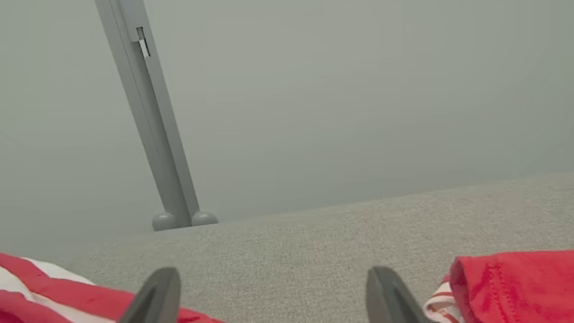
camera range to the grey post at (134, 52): 0.632 metres.
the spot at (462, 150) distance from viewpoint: 0.667 metres.
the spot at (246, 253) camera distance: 0.327 metres.
